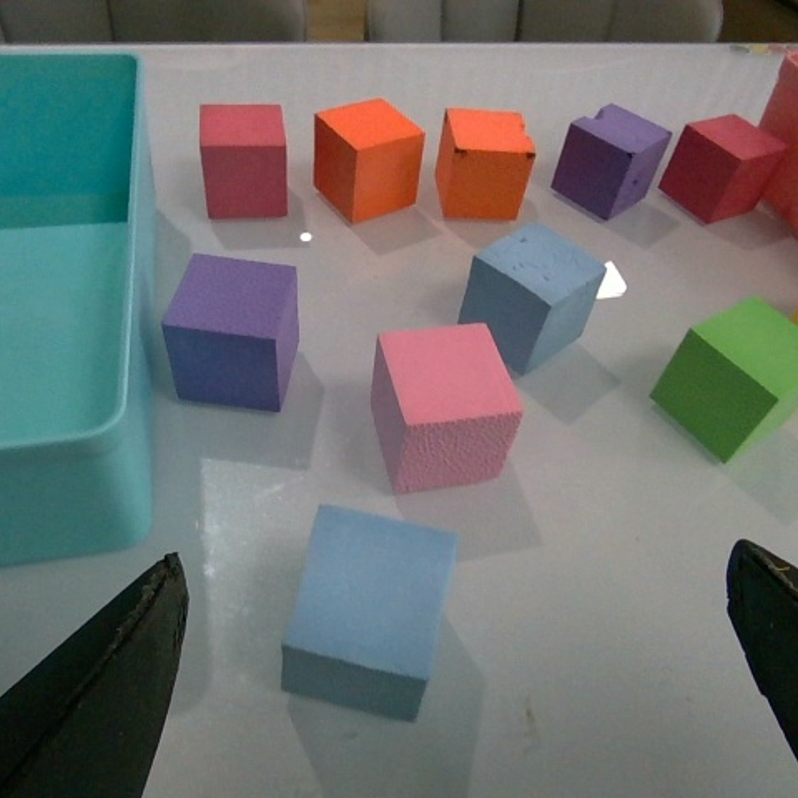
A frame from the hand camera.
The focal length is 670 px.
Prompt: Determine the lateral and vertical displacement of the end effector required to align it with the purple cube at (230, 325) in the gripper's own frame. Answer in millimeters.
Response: 83 mm to the left, then 61 mm down.

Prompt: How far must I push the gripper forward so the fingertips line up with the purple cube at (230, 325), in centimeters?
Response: About 23.2 cm.

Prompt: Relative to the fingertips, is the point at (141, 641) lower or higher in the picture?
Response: Lower.

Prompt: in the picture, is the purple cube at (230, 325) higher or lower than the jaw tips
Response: Higher.

